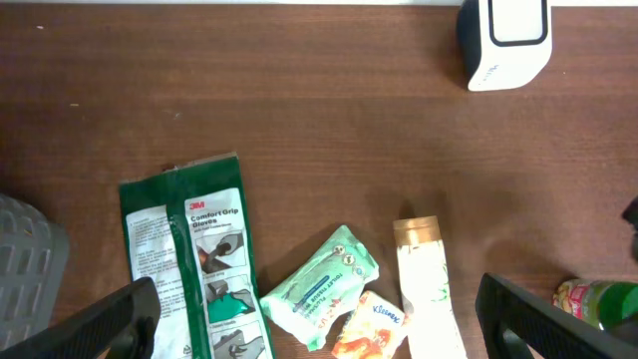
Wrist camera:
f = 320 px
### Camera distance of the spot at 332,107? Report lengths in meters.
0.414

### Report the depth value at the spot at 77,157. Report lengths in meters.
0.377

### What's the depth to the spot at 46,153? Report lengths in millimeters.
376

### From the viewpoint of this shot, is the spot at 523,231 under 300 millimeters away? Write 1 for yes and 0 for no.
0

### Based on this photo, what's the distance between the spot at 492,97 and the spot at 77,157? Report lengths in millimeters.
528

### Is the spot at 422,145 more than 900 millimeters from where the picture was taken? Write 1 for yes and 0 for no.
0

